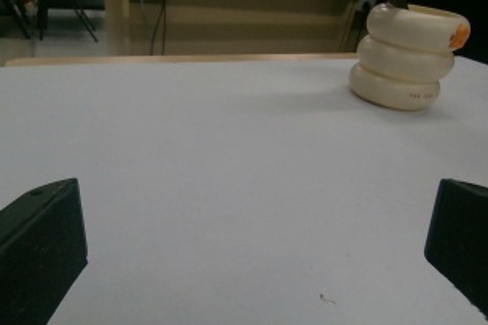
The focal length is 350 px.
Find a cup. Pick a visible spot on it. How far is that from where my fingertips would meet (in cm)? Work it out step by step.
Where the fingertips would meet: at (247, 207), depth ≈ 11.4 cm
Cup: at (413, 37), depth ≈ 34.9 cm
Ahead = object depth - fingertip depth = 34.9 - 11.4 = 23.5 cm
Right of the fingertips ≈ 18.9 cm
Down from the fingertips ≈ -15.8 cm
Distance = √(ahead² + right² + down²) = √(23.5² + 18.9² + (-15.8)²) = 34.0 cm
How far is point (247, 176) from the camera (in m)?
0.252
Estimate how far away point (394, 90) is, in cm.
38.0
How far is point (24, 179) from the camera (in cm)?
22.0
